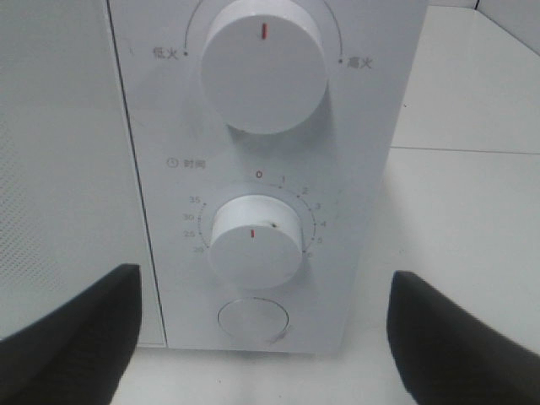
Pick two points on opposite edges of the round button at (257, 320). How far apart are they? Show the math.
Actual size ~ 3.6 cm
Edges: (218, 314), (287, 326)
Size in pixels = sqrt((287 - 218)**2 + (326 - 314)**2) = 70 px
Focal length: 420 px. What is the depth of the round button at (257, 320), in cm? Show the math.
Distance = focal length * actual size / size in pixels = 420 * 3.6 / 70 = 21.6 cm
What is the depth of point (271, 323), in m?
0.214
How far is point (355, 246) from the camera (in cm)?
18.3
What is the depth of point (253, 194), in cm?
16.5
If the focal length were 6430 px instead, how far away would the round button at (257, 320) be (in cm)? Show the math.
Distance = focal length * actual size / size in pixels = 6430 * 3.6 / 70 = 330.7 cm
